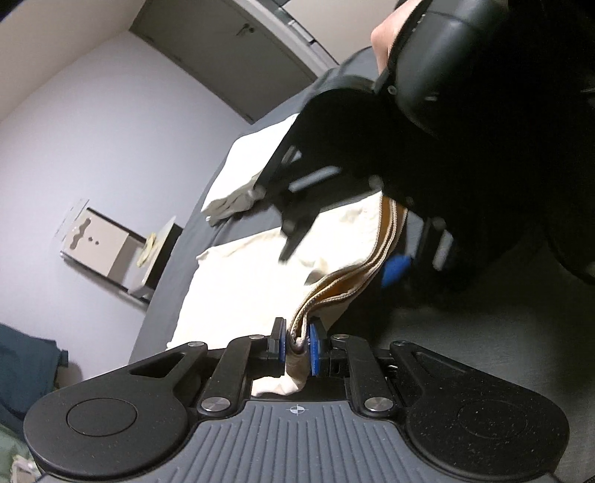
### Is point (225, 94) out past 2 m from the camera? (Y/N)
Y.

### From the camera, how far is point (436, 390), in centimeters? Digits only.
6.3

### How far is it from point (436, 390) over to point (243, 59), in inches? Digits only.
118.3

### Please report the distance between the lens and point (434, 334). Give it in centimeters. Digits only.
16.2

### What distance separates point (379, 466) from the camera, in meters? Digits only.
0.042

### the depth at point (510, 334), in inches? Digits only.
4.9

